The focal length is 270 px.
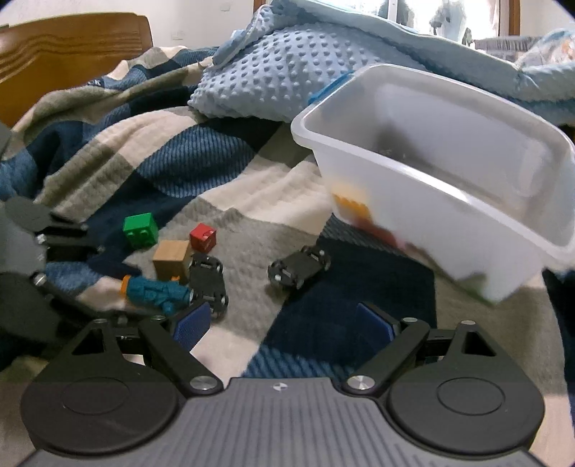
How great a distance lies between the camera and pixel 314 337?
7.33 inches

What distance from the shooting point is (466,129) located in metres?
0.245

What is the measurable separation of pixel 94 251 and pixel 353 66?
15.37 inches

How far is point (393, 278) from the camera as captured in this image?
238mm

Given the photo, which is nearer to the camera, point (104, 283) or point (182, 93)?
point (104, 283)

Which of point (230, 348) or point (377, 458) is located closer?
point (377, 458)

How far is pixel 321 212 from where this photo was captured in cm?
33.0

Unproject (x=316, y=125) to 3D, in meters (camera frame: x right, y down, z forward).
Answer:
(0.032, -0.112, 0.245)

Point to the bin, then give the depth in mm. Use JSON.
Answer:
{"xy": [431, 201], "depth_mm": 180}

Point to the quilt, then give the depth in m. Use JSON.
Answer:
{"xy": [252, 230], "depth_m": 0.296}

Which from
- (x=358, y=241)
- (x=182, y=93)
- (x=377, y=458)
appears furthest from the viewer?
(x=182, y=93)

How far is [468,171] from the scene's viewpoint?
285 millimetres

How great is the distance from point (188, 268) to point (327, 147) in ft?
0.513

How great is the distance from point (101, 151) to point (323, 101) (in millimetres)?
342

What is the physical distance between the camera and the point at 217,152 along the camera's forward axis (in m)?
0.366

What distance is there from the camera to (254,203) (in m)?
0.332

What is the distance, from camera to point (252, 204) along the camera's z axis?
33.0 centimetres

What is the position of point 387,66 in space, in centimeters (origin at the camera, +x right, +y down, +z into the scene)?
(12.8, -21.4, 26.2)

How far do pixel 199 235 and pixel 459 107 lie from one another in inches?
12.71

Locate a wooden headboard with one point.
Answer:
(72, 42)
